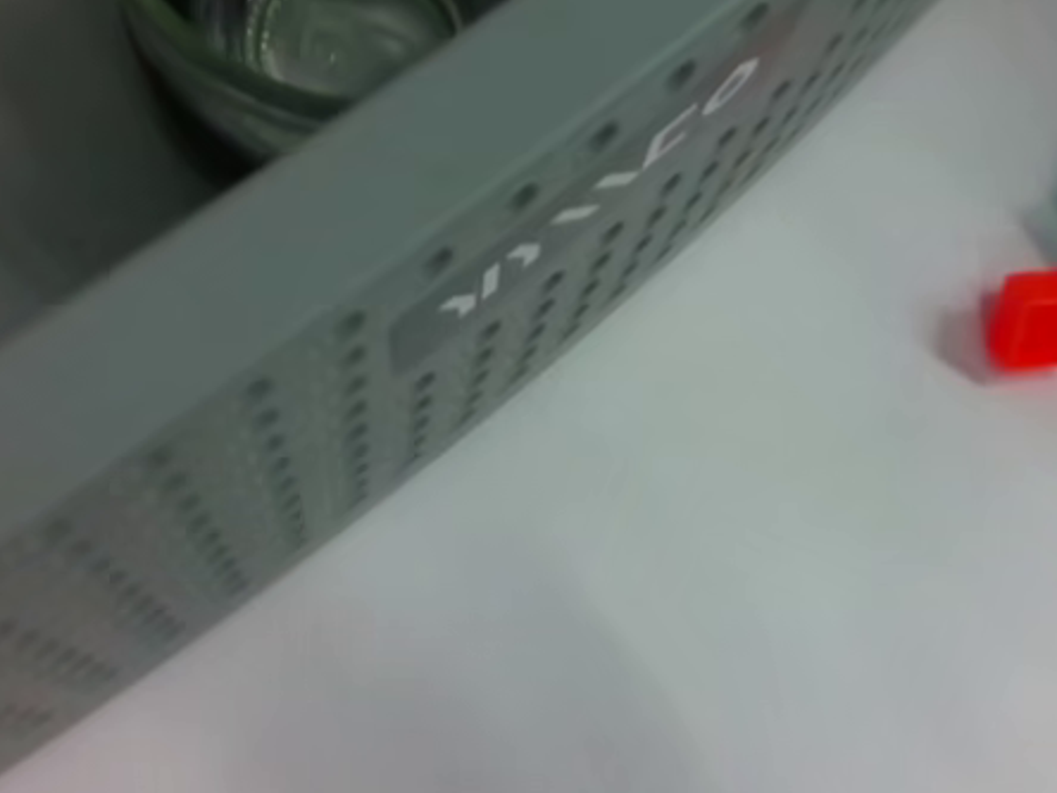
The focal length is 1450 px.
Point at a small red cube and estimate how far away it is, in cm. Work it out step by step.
Location: (1046, 317)
Opposite edges: (1047, 272), (1047, 367)
Size in the image = 367 - 272 = 95 px
Physical size: about 1.8 cm
Depth = focal length * physical size / size in the image = 1450 * 1.8 / 95 = 27.5 cm
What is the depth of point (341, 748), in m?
0.238
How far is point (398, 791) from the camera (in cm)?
23.8
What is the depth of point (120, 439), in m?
0.089
